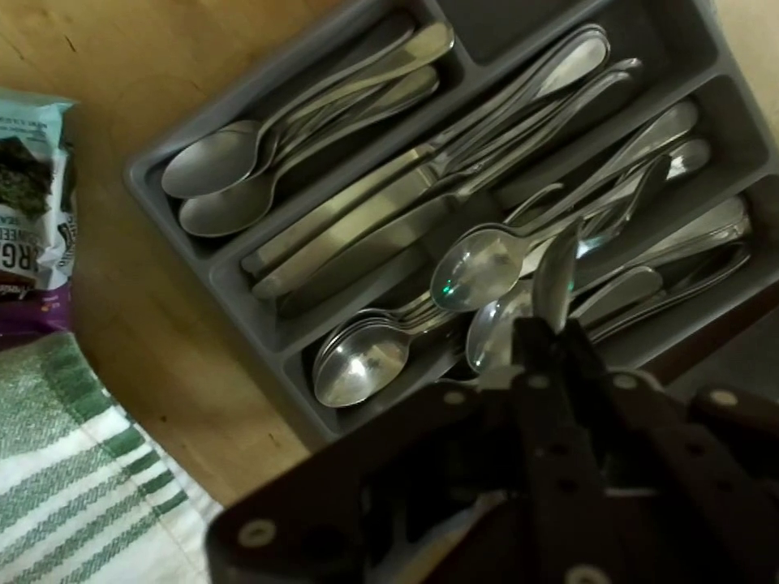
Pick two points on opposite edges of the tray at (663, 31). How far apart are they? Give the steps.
True size ~ 30.5 cm
Edges: (226, 313), (737, 67)
Apparent size = sqrt((737 - 226)**2 + (313 - 67)**2) = 567 px
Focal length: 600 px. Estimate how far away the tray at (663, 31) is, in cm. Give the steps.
Depth = focal length * true size / apparent size = 600 * 30.5 / 567 = 32.3 cm
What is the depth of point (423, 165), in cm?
34.2
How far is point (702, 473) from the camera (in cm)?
9.2
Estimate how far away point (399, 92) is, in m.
0.334
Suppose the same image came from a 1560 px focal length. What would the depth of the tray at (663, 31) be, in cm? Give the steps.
Depth = focal length * true size / apparent size = 1560 * 30.5 / 567 = 83.9 cm
